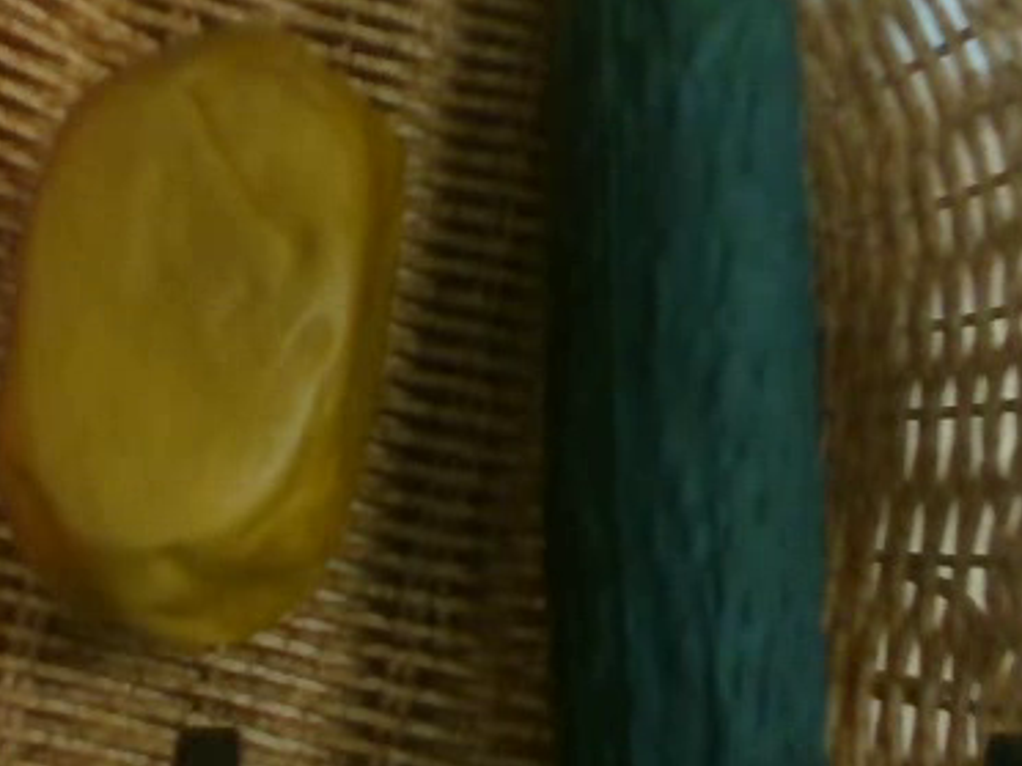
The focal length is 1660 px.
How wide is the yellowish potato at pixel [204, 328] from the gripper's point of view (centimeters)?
5.2 cm.

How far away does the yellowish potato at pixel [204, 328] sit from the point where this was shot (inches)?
8.5 in.

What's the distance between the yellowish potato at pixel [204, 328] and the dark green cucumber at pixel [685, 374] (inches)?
2.5 in.

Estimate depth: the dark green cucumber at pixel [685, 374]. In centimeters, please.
22.3 cm.

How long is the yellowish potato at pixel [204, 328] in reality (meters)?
0.088 m.

